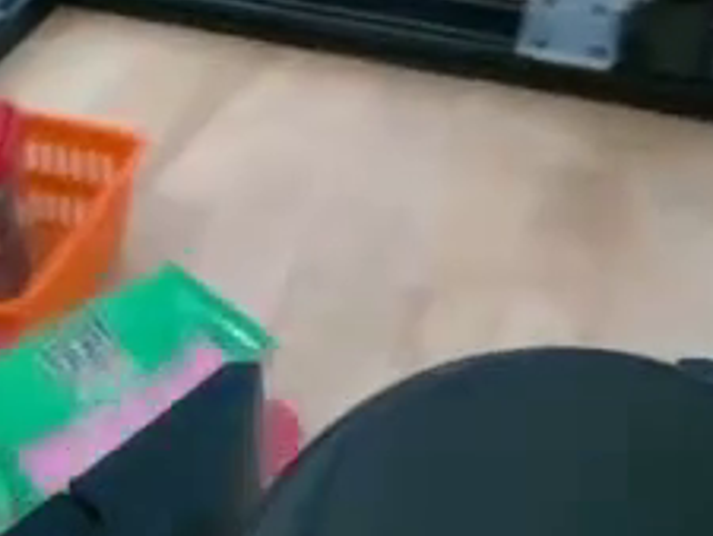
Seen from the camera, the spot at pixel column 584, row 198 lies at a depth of 50.2 cm.
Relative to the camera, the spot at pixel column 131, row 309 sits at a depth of 25.7 cm.
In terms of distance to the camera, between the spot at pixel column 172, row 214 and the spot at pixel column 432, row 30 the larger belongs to the spot at pixel column 432, row 30.
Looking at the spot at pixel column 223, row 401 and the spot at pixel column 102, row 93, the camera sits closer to the spot at pixel column 223, row 401.
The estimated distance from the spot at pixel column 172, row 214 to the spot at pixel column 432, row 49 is 19.1 cm.
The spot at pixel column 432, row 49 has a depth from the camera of 57.8 cm.
